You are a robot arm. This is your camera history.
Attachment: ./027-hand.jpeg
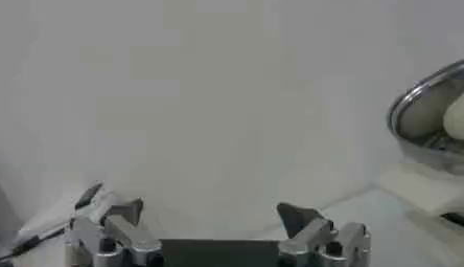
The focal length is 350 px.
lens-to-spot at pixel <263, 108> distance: 0.656 meters
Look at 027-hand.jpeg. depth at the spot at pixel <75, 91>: 0.650 meters
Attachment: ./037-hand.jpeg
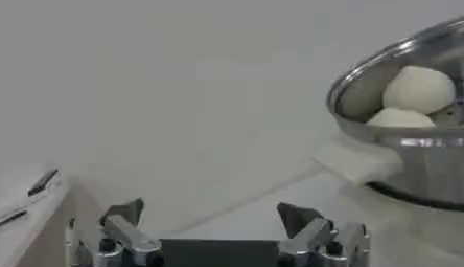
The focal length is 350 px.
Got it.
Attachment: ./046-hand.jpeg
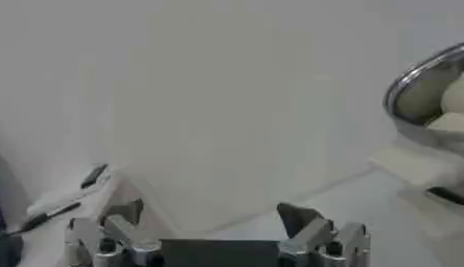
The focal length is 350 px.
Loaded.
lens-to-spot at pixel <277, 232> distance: 0.649 meters
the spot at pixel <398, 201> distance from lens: 0.396 meters
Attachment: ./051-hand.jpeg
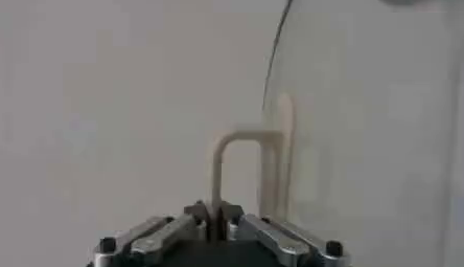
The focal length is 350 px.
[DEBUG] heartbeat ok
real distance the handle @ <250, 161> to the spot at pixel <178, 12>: 0.267 meters
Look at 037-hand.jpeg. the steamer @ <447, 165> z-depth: 0.276 meters
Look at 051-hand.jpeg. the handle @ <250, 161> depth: 0.580 meters
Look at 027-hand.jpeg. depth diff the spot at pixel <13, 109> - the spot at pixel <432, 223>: 0.297 meters
